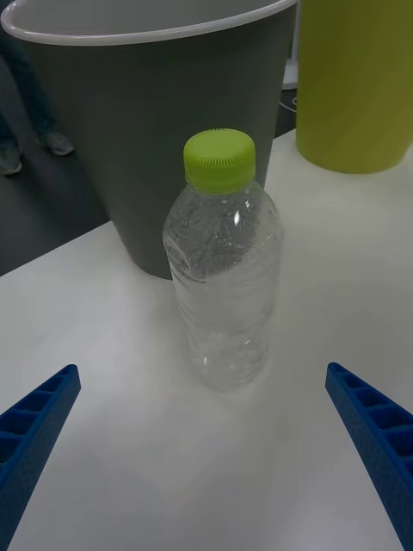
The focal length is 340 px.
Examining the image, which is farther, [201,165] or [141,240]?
[141,240]

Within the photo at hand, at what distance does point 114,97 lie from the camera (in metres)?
0.20

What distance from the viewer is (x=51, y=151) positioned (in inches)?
77.30

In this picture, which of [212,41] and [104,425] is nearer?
[212,41]

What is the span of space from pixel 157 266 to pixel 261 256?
0.651ft

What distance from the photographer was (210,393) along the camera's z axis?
28.2cm

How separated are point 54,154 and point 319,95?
1936mm

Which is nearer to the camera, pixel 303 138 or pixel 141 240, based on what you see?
pixel 141 240

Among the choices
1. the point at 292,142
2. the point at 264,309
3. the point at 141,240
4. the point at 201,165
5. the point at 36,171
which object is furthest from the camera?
the point at 36,171

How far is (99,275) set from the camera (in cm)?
37.7

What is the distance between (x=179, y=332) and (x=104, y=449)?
115 millimetres

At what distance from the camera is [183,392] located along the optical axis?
0.28m

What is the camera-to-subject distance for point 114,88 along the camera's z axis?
19.2cm

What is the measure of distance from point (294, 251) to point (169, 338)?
6.67 inches

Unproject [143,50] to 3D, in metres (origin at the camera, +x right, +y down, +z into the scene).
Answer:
(-0.032, -0.117, 0.173)

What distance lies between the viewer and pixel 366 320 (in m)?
0.32

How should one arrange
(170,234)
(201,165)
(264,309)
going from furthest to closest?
(264,309), (170,234), (201,165)

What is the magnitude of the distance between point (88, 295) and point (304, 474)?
0.26 meters

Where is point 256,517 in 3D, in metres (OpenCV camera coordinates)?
(0.035, 0.161, 0.225)

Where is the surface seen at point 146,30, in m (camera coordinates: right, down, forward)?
(-0.057, -0.240, 0.326)

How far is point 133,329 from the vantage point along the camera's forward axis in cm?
32.7

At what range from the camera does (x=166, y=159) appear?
234mm

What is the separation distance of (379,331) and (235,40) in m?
0.26
